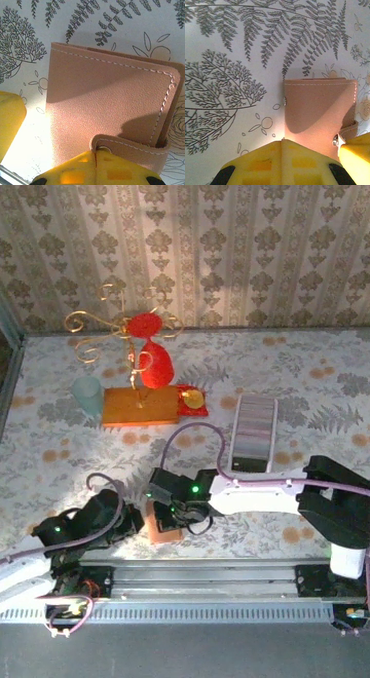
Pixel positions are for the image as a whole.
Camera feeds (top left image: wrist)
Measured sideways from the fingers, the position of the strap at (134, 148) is two centimetres right.
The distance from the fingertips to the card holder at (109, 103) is three centimetres.
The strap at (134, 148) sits nine centimetres from the camera.
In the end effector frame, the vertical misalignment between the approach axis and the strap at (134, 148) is one centimetre up.
